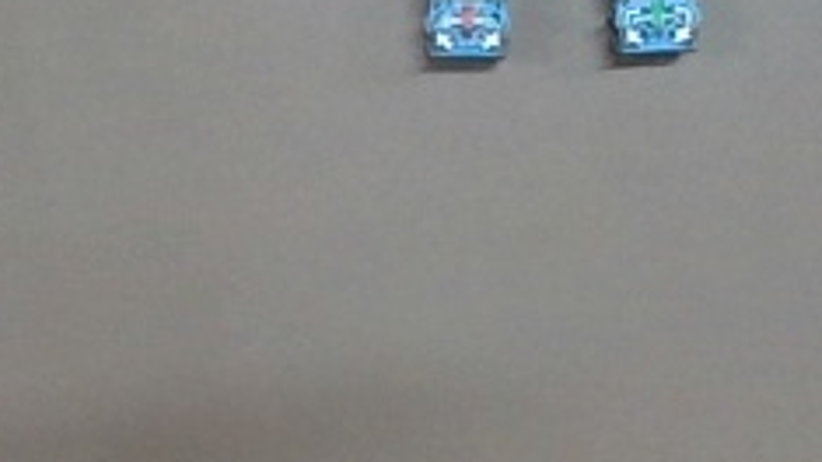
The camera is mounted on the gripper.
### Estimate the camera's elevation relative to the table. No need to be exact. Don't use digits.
Six hundred twenty-one millimetres.

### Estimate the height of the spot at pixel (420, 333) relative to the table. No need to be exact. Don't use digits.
Zero millimetres.

